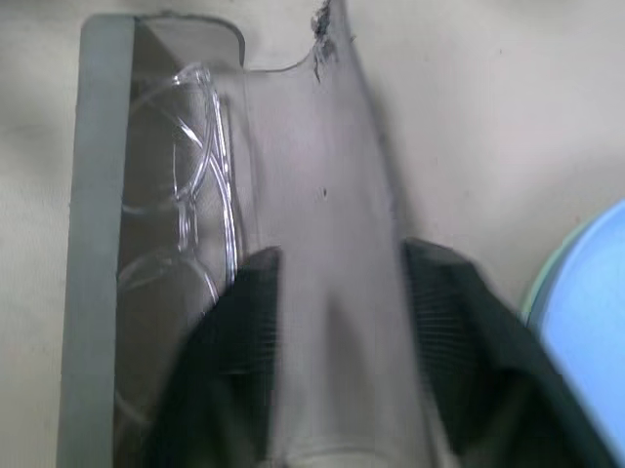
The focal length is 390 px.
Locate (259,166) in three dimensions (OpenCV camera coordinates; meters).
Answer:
(-0.021, -0.030, 0.167)

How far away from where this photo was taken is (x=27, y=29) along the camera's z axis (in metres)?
0.165

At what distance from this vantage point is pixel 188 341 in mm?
66

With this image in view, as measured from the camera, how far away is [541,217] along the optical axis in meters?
0.182

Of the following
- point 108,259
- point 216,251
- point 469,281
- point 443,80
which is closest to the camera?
point 469,281

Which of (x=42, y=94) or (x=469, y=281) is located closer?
(x=469, y=281)

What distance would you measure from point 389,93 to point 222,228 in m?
0.106

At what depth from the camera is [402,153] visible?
0.584ft

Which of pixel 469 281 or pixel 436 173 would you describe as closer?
pixel 469 281

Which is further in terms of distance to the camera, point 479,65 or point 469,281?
point 479,65

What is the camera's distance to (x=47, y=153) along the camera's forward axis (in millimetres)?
150

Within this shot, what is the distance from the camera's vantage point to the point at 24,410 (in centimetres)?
12.1

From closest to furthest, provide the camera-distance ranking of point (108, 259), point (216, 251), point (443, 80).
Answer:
point (108, 259) < point (216, 251) < point (443, 80)

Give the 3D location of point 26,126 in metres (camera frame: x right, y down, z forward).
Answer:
(-0.112, -0.043, 0.152)

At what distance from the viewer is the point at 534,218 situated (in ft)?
0.594

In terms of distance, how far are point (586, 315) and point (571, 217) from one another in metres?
0.048

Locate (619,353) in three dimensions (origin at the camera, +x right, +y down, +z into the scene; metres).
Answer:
(0.136, 0.052, 0.165)

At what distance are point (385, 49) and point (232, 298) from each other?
17.2 cm

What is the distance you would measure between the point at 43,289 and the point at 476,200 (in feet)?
0.596

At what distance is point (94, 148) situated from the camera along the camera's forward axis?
12.4 centimetres

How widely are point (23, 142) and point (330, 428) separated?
16.0cm

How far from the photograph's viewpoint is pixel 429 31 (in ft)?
0.682

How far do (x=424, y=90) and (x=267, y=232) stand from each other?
11.1cm
